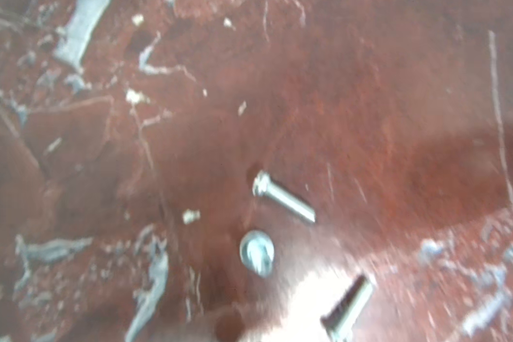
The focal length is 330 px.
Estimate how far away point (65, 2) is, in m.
0.100
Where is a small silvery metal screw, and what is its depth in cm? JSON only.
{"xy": [267, 188], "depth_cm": 10.7}
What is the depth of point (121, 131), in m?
0.105
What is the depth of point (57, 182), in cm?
10.4
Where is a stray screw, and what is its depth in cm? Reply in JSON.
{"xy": [339, 320], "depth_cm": 11.7}
